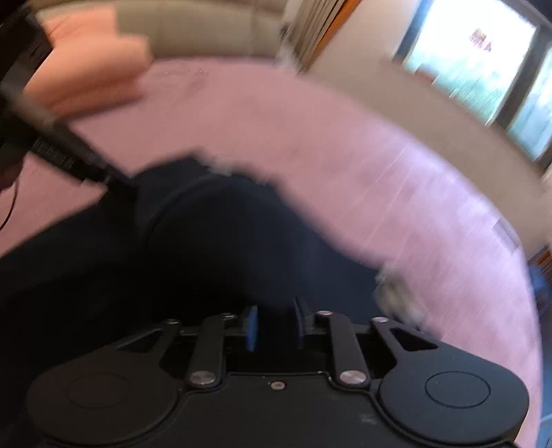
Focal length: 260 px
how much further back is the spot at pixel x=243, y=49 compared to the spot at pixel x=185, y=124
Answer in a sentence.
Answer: Depth difference is 701 mm.
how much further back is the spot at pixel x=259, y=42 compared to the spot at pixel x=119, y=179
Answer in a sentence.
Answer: Depth difference is 1070 mm.
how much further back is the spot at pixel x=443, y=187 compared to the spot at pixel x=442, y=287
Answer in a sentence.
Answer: Depth difference is 459 mm.
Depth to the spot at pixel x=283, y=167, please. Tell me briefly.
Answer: About 520 mm from the camera.
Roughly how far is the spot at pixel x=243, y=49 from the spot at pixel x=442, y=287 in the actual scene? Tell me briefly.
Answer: About 1564 mm apart.
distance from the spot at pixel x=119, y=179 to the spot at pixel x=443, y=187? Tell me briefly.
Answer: Best guess: 1094 mm.
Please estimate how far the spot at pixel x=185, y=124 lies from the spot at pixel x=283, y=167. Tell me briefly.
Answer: 253 mm
